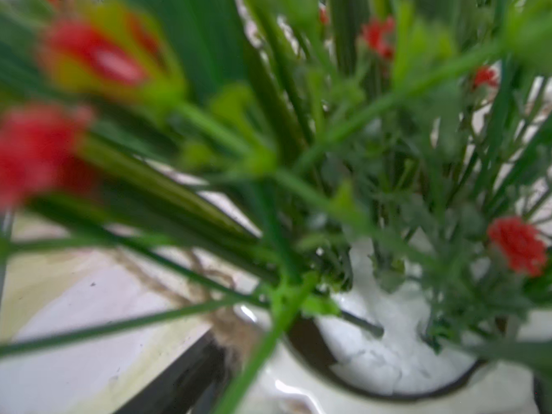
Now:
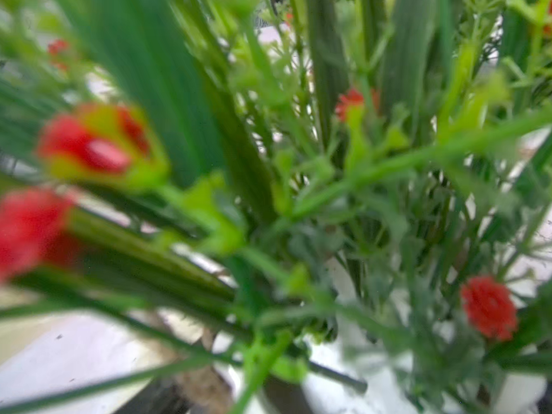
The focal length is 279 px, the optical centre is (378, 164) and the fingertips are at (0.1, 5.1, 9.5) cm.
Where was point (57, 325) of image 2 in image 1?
[89, 274]
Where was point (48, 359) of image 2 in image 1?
[85, 303]
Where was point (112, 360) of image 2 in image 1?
[146, 304]
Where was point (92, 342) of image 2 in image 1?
[124, 288]
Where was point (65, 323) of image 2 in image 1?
[97, 272]
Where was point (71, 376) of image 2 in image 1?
[108, 318]
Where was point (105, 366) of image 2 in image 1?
[140, 309]
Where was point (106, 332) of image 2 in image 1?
[136, 280]
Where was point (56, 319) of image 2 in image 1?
[88, 268]
